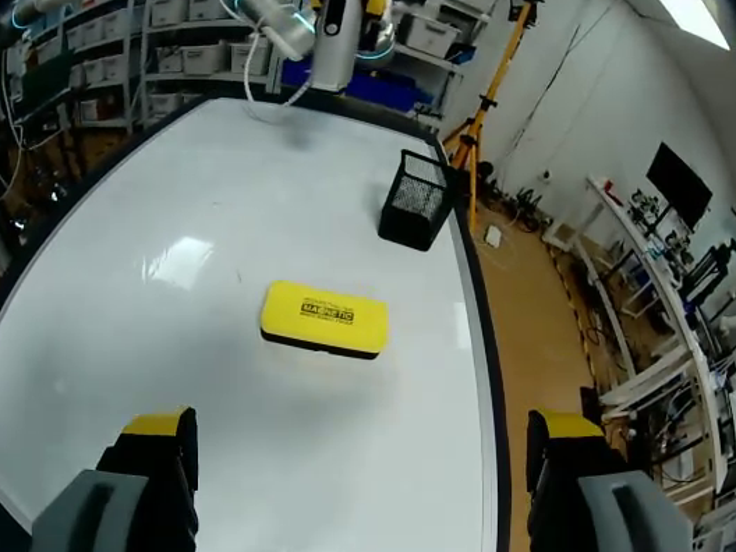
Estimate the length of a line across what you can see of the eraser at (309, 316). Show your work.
True size ≈ 11.4 cm
Endpoints: (263, 307), (388, 334)
Size in the image = √((388 − 263)² + (334 − 307)²) = 128 px
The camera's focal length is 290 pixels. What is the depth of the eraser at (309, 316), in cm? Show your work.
Depth = focal length × true size / size in the image = 290 × 11.4 / 128 = 25.8 cm
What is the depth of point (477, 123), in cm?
150.0
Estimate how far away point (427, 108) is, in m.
1.696
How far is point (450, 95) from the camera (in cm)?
167.8
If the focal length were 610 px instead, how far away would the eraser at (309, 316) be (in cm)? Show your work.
Depth = focal length × true size / size in the image = 610 × 11.4 / 128 = 54.3 cm
